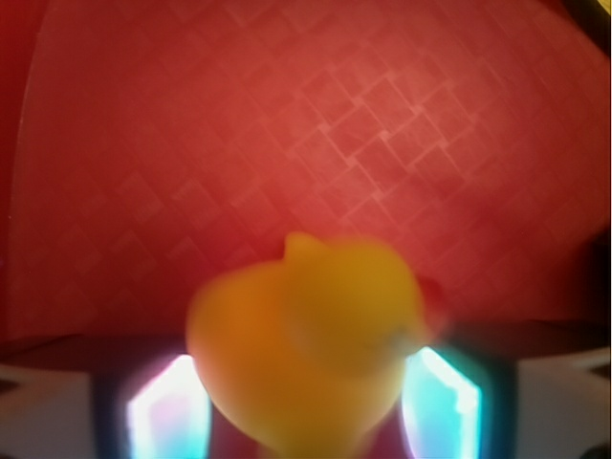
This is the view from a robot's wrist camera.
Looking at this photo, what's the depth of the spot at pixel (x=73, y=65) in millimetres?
66 mm
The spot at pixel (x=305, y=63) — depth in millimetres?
66 mm
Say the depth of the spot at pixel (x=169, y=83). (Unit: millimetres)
66 mm
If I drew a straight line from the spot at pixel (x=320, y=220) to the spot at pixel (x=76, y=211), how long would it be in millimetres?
54 mm
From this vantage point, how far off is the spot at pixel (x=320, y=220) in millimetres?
67 mm
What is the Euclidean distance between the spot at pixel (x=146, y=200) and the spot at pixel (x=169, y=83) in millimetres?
26 mm
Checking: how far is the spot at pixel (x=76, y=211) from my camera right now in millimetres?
68 mm
